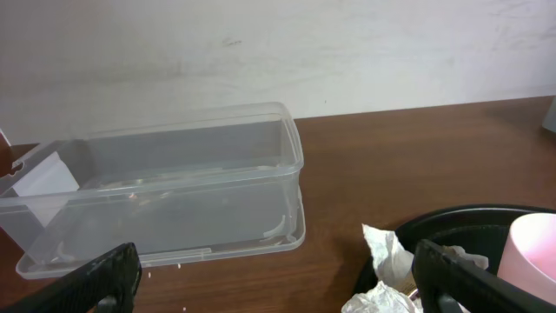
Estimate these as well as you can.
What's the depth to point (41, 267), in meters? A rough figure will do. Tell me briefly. Along the camera's viewing axis, point (41, 267) is 0.31 meters out.
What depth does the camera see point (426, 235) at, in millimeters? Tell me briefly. Along the camera's viewing axis, point (426, 235) is 307 millimeters out.
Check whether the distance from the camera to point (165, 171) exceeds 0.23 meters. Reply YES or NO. YES
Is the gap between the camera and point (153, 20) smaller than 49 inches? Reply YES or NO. YES
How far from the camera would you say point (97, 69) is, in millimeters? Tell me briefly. From where the picture was taken, point (97, 69) is about 553 millimeters away.
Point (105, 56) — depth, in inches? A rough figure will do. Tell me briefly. Point (105, 56) sits 21 inches from the camera.
